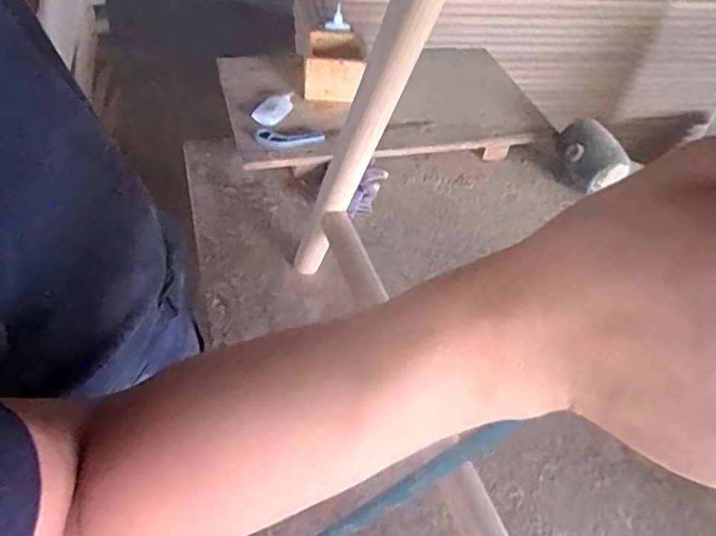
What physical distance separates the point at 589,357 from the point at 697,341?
0.112 ft

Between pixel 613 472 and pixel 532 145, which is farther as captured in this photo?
pixel 532 145

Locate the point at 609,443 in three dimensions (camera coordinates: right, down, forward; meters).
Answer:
(0.310, 0.217, 0.691)

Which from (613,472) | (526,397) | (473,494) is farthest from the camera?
(613,472)

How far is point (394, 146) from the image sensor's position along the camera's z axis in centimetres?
96.5

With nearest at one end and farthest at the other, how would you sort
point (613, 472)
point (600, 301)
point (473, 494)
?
1. point (600, 301)
2. point (473, 494)
3. point (613, 472)

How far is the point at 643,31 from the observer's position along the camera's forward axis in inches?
68.28

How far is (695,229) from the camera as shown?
16.1cm

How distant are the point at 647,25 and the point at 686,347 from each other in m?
1.911

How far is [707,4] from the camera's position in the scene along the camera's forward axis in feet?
5.654

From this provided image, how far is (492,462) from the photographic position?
66.4 centimetres

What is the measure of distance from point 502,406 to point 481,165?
2.938 ft

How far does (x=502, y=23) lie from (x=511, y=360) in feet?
5.486

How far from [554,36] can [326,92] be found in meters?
1.008

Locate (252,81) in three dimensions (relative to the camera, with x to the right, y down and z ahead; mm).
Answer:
(-192, -339, 1021)

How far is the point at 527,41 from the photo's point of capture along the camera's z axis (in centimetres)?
169.2

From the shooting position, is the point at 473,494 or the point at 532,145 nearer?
the point at 473,494

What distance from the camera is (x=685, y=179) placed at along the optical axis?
0.174 m

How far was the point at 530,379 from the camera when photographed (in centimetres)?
19.9

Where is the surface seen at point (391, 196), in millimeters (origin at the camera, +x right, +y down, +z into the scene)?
(57, -125, 975)

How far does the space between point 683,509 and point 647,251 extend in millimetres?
617

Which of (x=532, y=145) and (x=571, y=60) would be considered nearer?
(x=532, y=145)

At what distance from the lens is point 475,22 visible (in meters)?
1.643
